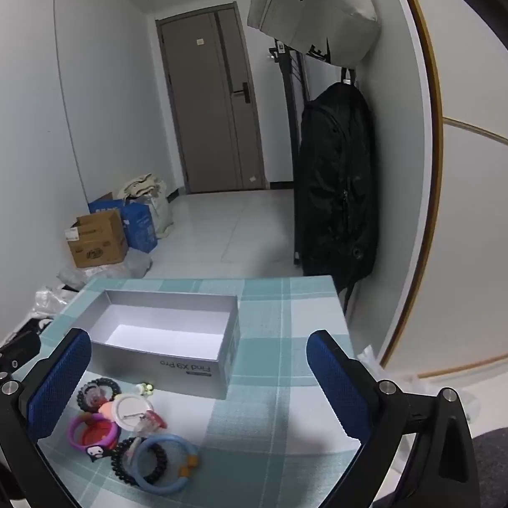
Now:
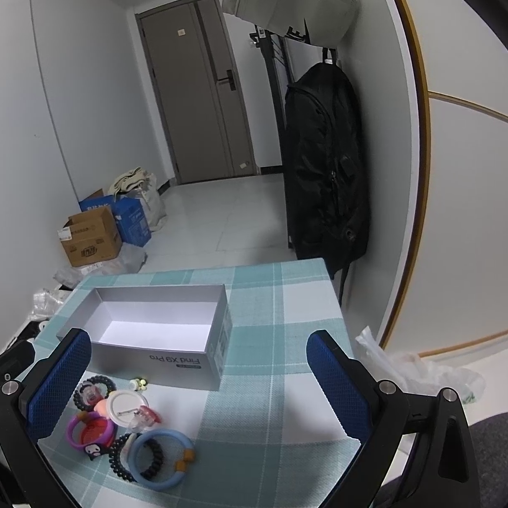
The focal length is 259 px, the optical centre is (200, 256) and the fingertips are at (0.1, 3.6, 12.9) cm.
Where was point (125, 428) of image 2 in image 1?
[130, 432]
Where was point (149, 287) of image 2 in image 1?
[160, 293]
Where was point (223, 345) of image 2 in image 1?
[231, 355]
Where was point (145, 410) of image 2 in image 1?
[152, 415]
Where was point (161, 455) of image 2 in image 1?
[164, 461]
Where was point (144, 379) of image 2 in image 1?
[151, 384]
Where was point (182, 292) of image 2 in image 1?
[192, 300]
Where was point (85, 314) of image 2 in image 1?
[94, 315]
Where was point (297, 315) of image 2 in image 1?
[304, 329]
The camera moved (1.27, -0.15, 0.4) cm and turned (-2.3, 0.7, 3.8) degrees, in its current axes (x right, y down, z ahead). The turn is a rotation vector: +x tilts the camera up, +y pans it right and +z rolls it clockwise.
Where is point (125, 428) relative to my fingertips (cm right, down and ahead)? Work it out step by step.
Match in image 1: (130, 432)
Lens distortion: too large to triangulate
Depth ≈ 20.8 cm
Right of the camera ≈ -7.4 cm
Down from the camera ≈ 17.1 cm
From the fingertips = (right, down, depth) − fingertips = (-7.4, 17.1, 20.8) − (0.1, 3.6, 12.9) = (-7.5, 13.5, 7.9) cm
Would closing now pinch that exact spot? no
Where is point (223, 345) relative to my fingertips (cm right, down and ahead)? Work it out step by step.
Match in image 1: (231, 355)
Lens distortion: too large to triangulate
Depth ≈ 26.0 cm
Right of the camera ≈ 2.4 cm
Down from the camera ≈ 9.3 cm
From the fingertips = (right, down, depth) − fingertips = (2.4, 9.3, 26.0) − (0.1, 3.6, 12.9) = (2.3, 5.7, 13.1) cm
Would closing now pinch that exact spot? no
